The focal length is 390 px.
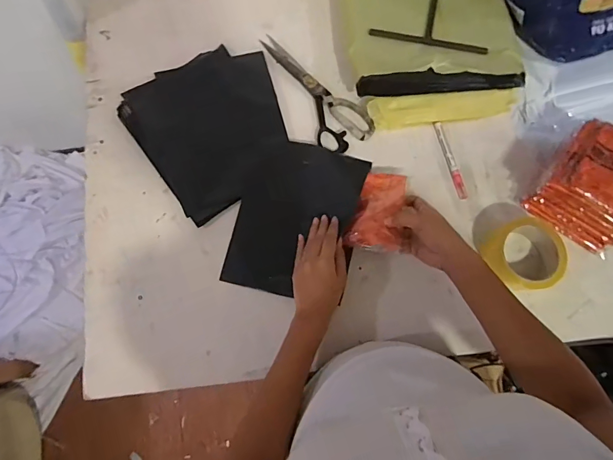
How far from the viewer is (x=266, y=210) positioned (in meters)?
0.611

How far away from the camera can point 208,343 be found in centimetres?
57.5

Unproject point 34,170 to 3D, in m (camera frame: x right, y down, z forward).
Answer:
(-1.005, -0.218, 1.440)

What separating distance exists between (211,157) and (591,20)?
60.8 centimetres

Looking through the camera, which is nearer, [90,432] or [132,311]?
[132,311]

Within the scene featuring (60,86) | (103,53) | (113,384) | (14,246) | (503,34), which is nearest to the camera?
(113,384)

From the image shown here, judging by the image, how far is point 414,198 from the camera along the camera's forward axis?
0.584m

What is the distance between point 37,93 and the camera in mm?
1556

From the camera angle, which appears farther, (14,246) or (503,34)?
(14,246)

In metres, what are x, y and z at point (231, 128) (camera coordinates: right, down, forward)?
(-0.124, -0.168, 0.643)

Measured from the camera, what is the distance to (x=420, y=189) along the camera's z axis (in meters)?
0.627

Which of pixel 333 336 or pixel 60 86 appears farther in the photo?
pixel 60 86

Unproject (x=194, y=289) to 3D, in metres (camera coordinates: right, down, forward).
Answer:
(-0.170, 0.090, 0.591)

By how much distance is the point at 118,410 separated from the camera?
130.7 cm

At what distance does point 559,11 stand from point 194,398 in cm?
145.0

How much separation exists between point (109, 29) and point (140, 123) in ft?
0.675

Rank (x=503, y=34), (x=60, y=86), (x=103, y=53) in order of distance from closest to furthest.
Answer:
1. (x=503, y=34)
2. (x=103, y=53)
3. (x=60, y=86)

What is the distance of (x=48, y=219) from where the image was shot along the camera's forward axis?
1.399 meters

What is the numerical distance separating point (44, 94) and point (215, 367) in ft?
5.086

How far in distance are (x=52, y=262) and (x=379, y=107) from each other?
126.1 centimetres

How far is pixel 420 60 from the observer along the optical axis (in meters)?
0.594

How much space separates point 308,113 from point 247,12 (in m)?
0.222

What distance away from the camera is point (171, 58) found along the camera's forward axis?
0.679 metres
